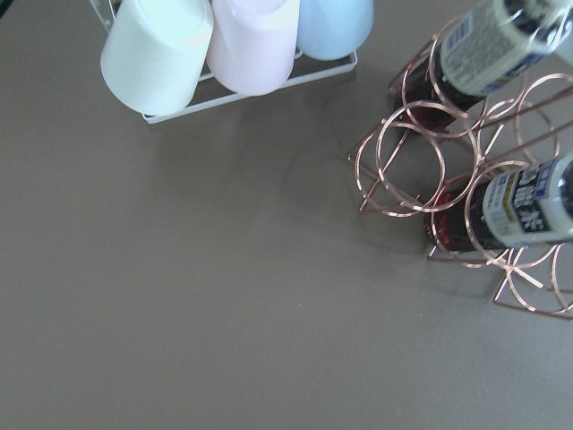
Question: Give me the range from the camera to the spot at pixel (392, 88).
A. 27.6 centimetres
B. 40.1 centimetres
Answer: B.

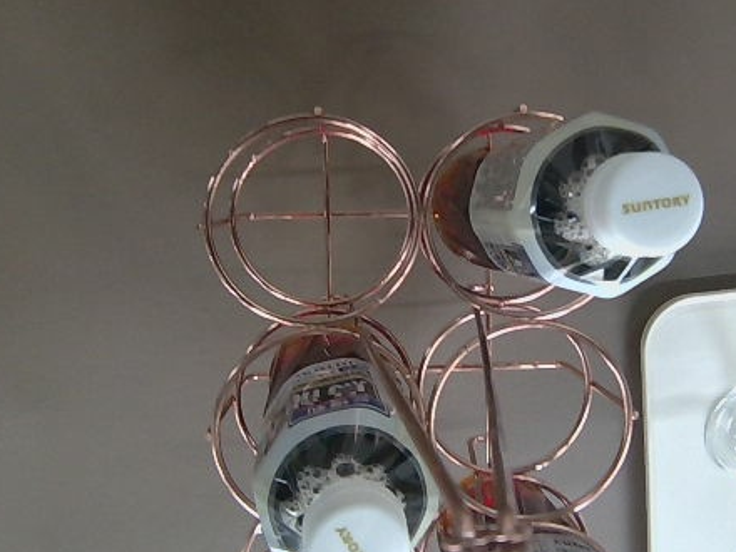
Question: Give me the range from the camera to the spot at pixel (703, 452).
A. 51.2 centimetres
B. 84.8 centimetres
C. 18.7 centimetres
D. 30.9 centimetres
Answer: A.

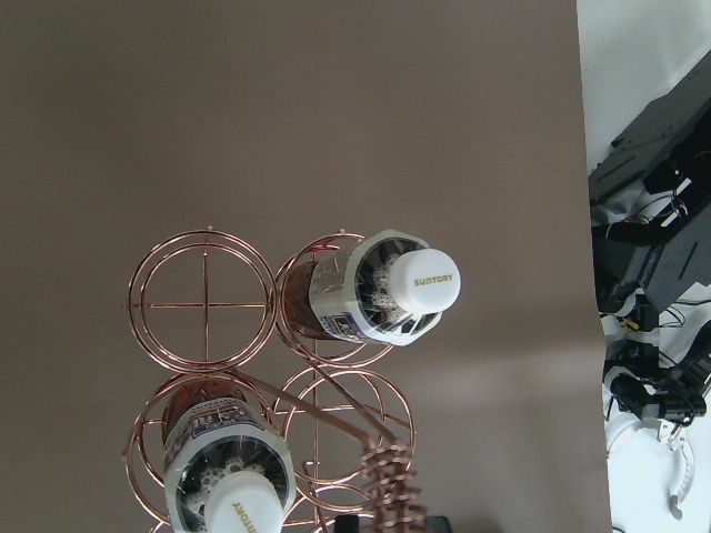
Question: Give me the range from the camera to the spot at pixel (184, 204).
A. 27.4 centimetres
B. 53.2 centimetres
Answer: B.

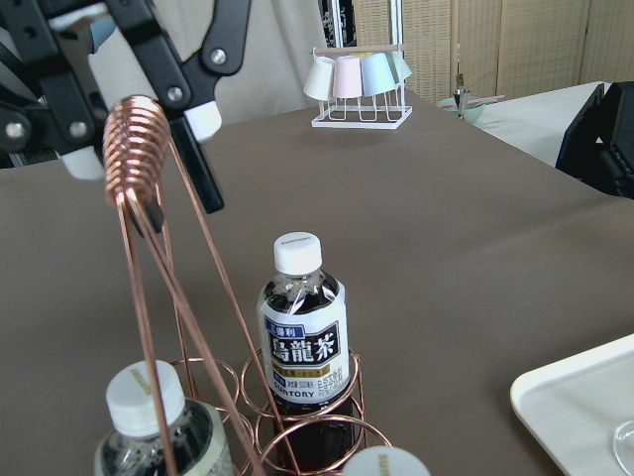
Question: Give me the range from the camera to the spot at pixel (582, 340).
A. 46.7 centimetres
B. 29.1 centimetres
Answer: A.

